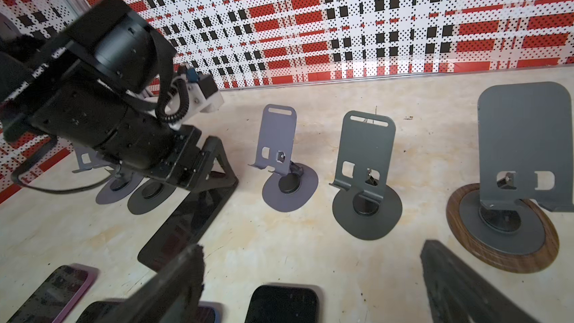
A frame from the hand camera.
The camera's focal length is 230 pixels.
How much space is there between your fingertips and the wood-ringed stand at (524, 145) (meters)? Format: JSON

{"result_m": 0.207}

